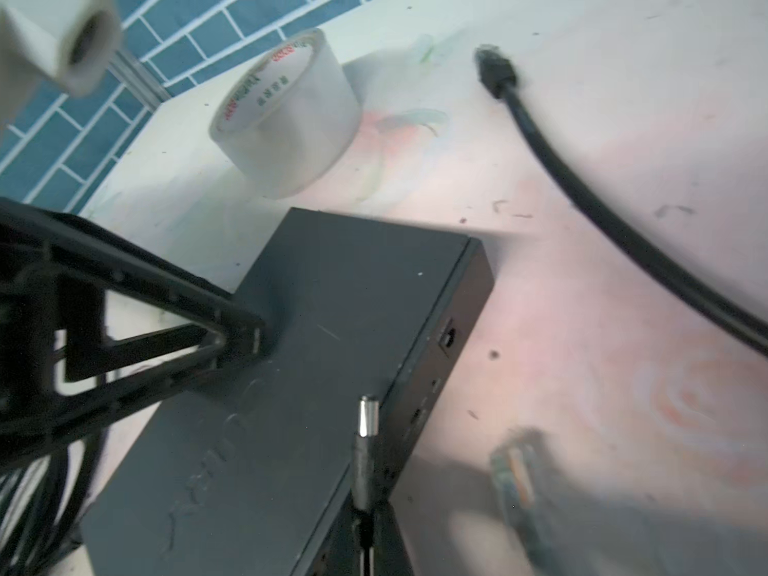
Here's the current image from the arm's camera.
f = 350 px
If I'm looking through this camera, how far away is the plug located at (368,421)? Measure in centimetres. 8.7 centimetres
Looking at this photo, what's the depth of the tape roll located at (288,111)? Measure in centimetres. 19.4 centimetres
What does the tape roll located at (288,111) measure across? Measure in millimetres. 85 millimetres
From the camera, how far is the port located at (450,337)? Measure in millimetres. 114 millimetres
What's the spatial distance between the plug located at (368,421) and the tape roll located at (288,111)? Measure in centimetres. 17.6 centimetres
